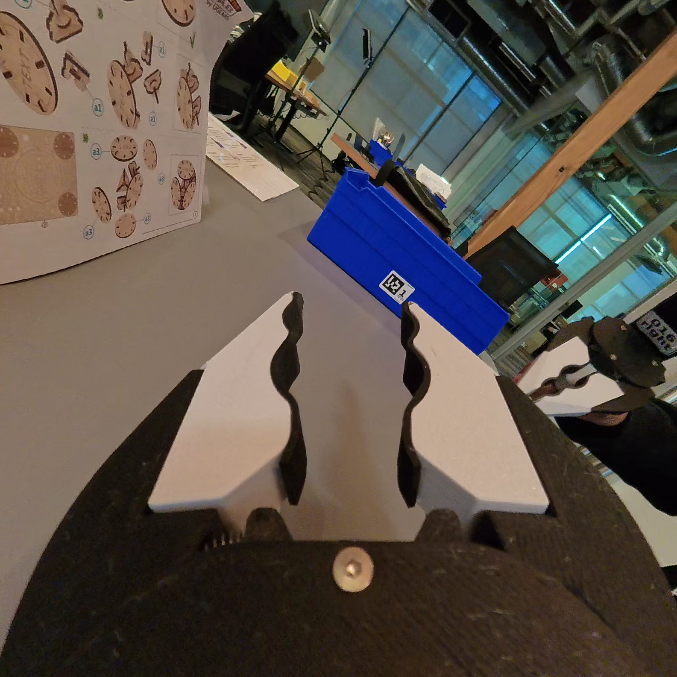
**How far apart, point to point, are the surface at (592, 320) and the surface at (587, 295)? In mm, please. Digits only.**
4654

**what is distance of the surface at (414, 207) to the camera
In mm, please. Digits only.**
1588

**I'd like to know how much farther the surface at (587, 295) is than the surface at (646, 378) from where the camera is. In mm, please. Digits only.**
3712

**What's the distance from my viewpoint to the surface at (213, 410)? In mm, please. Digits only.**
84

**Estimate how far from the lens the surface at (197, 455) is. In mm, please. Digits only.**
73

**What depth would a depth sensor at the camera report for the surface at (329, 348)? In mm, please. Digits only.**
298

**Between the surface at (646, 378) and the surface at (197, 455), what's the distance? In mm, please. Digits only.**
376

